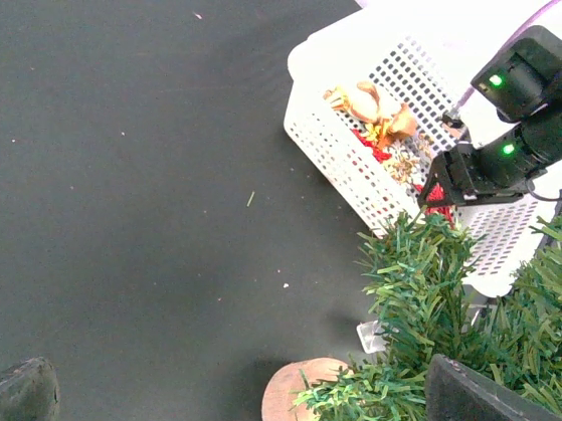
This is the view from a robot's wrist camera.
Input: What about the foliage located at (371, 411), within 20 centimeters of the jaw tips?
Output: yes
